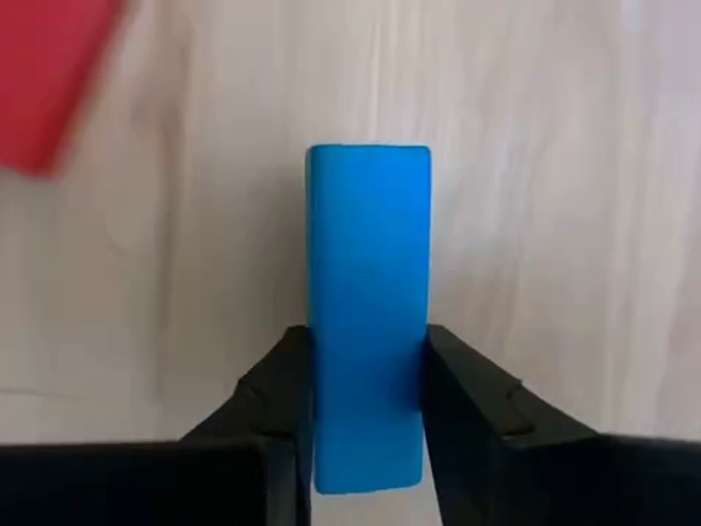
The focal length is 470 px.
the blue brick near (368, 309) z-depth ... 89 mm.
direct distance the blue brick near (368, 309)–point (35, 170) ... 81 mm.
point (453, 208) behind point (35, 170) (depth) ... 23 mm.
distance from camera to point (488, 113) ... 123 mm.
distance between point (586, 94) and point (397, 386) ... 91 mm.
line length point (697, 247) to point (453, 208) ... 68 mm.
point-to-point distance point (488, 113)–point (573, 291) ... 53 mm.
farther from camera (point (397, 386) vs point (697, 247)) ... Point (697, 247).
